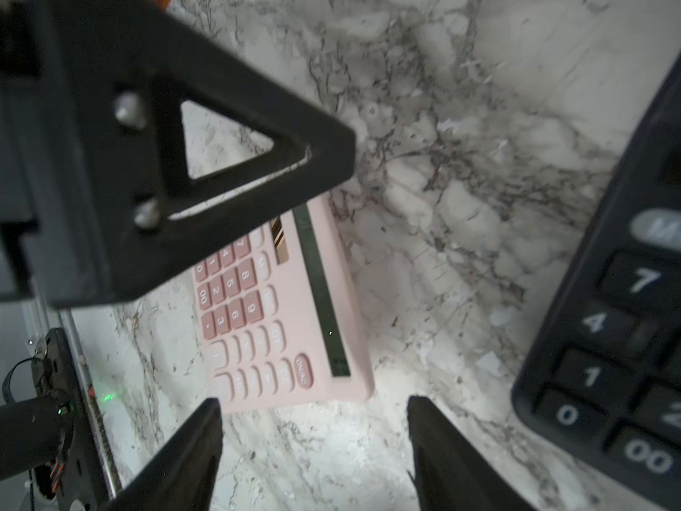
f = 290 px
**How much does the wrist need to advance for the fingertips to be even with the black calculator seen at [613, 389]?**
About 0.7 centimeters, forward only.

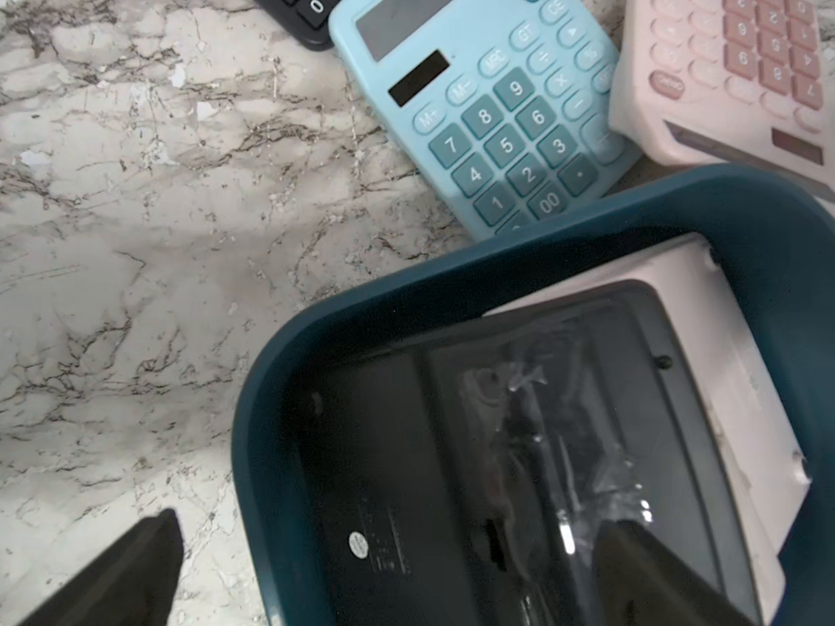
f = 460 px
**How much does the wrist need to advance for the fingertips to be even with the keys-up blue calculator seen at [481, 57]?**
About 18.9 centimeters, forward only.

